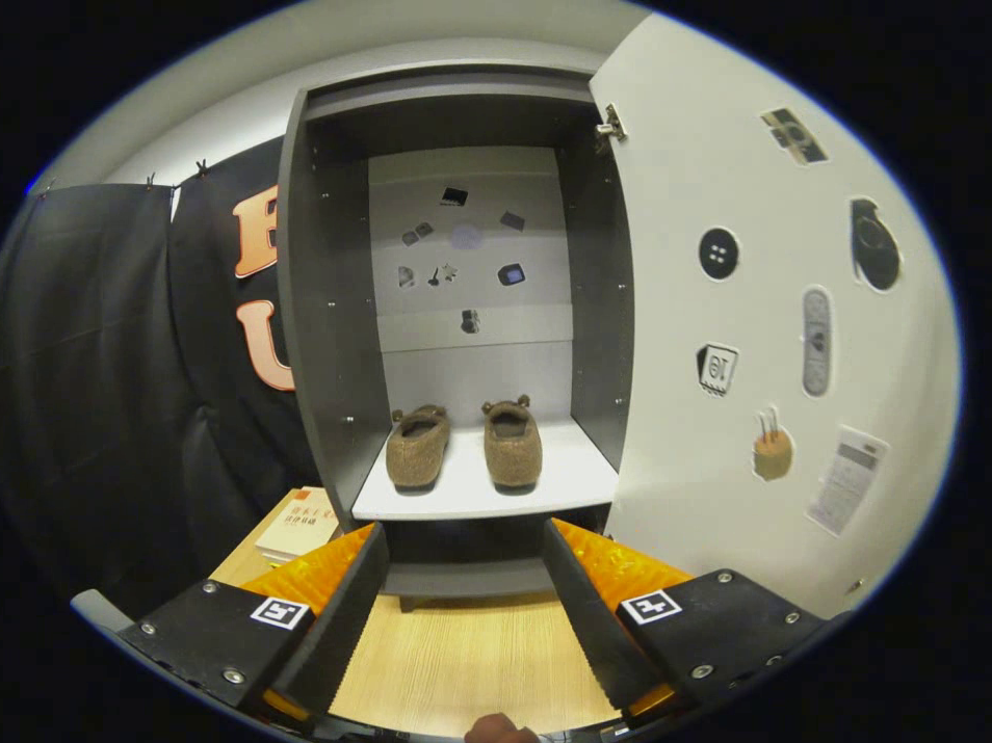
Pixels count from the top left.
For someone standing opposite the camera and facing it, is the book @ 302,528 to their left or right of the brown fuzzy shoe @ 515,455?

right

The arm nudges the book @ 302,528 directly toward the brown fuzzy shoe @ 515,455. In which image direction does the book @ 302,528 move, right or left?

right

